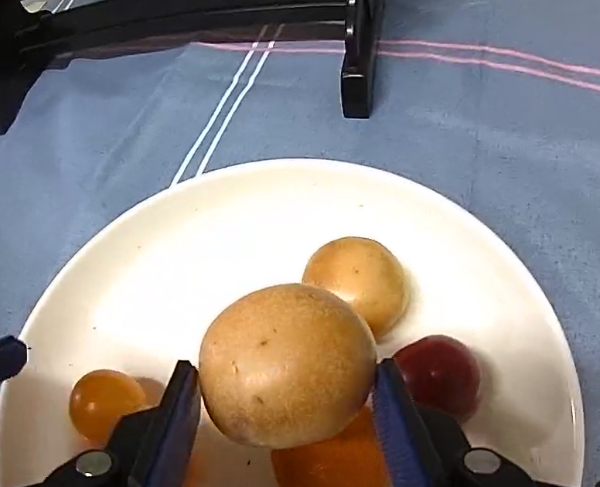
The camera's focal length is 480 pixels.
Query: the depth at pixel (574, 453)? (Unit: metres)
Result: 0.137 m.
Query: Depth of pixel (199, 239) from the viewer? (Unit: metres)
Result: The depth is 0.240 m.
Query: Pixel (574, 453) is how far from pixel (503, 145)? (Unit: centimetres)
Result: About 16.9 cm.
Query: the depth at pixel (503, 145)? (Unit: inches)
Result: The depth is 9.7 in.
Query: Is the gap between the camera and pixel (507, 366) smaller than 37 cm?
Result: Yes
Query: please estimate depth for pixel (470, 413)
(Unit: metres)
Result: It's 0.159 m away.
